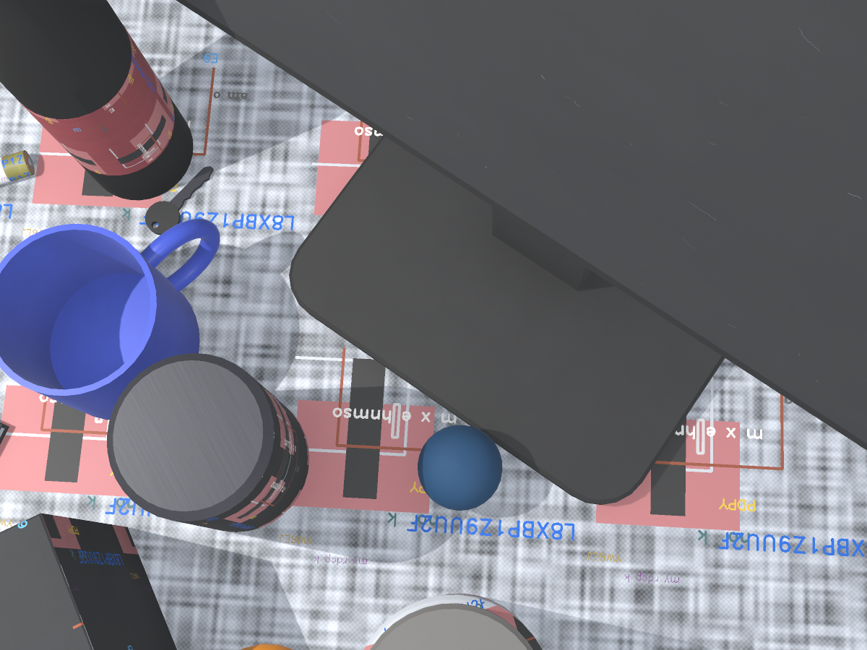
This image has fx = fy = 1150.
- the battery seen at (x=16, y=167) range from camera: 25 inches.
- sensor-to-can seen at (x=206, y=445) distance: 20 inches.
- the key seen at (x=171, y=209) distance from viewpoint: 25 inches.
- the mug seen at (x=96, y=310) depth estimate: 25 inches.
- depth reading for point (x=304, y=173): 25 inches.
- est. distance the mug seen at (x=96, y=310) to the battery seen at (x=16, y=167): 4 inches.
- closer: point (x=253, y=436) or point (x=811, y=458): Point (x=253, y=436).
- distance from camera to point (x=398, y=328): 24 inches.
